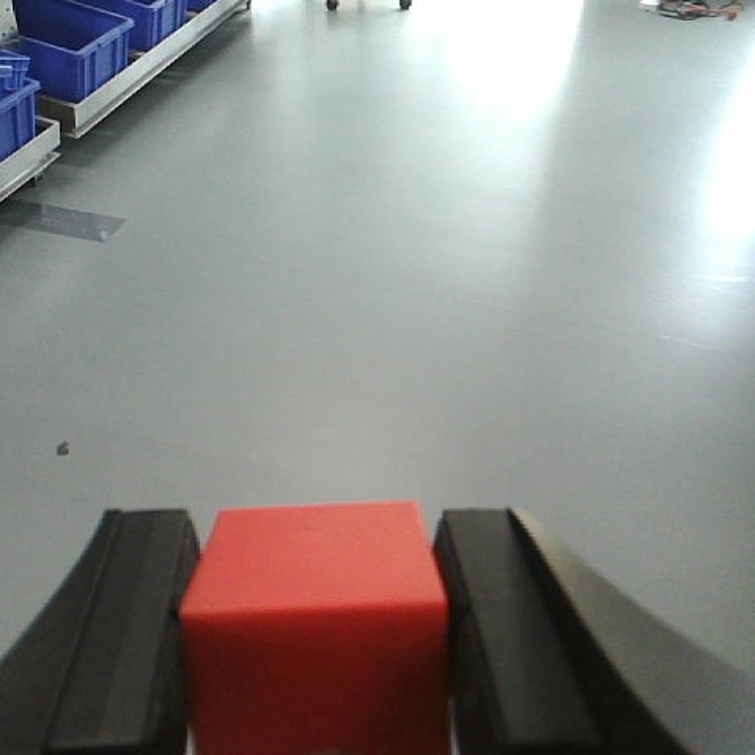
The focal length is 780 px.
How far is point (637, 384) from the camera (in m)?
1.68
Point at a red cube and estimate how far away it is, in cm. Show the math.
Position in the image: (316, 604)
Endpoints: (184, 631), (447, 628)
Apparent size = √((447 - 184)² + (631 - 628)²) = 263 px
True size ≈ 3.4 cm
Distance from the camera = focal length · true size / apparent size = 780 · 3.4 / 263 = 10.1 cm
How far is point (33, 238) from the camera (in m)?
2.15
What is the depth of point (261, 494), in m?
1.44
